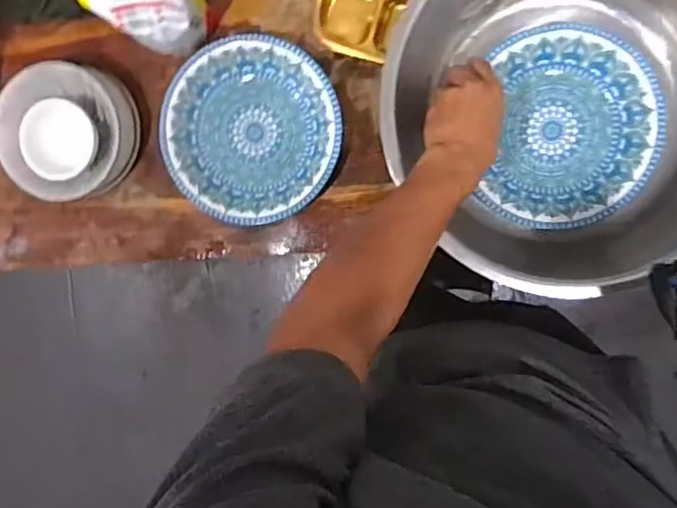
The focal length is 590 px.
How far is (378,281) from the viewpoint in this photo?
18.46 inches

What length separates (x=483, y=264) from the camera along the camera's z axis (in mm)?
621

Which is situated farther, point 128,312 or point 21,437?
point 21,437

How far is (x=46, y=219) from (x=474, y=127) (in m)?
0.58

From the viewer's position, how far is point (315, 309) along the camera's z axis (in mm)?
422

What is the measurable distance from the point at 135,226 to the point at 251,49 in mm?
287

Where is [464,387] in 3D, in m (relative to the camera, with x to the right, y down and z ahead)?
(0.097, 0.103, 0.457)

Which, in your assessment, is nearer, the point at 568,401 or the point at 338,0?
the point at 568,401

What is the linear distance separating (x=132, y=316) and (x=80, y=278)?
0.20 metres

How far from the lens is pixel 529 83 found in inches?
27.59

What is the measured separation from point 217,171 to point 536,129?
1.320ft

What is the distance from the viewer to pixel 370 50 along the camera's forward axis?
2.410 ft

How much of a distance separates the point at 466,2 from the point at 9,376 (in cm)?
194.1

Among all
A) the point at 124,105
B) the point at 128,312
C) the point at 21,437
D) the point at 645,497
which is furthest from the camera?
the point at 21,437

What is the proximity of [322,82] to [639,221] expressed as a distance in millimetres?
646

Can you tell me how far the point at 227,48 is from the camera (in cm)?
74.0

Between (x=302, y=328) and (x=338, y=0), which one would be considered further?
(x=338, y=0)

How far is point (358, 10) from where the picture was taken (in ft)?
2.35

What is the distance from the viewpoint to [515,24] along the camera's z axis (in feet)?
2.36

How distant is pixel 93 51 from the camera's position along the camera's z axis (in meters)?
0.82

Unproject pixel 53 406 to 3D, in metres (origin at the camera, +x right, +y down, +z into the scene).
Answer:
(-1.000, 0.534, 2.077)

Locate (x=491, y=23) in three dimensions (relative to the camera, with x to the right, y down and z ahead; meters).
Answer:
(0.183, -0.275, 0.706)

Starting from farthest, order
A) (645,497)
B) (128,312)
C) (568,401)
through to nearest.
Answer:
(128,312) > (568,401) > (645,497)
